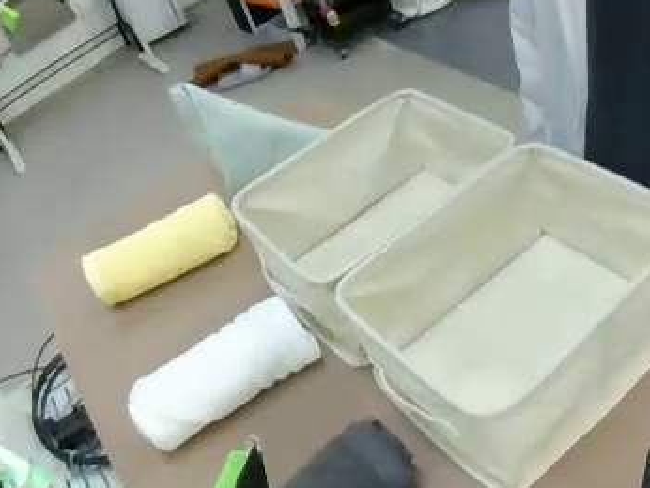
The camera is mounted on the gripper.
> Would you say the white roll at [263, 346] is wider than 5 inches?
no
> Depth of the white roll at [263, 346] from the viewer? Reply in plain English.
The camera sees the white roll at [263, 346] at a depth of 70.2 centimeters.
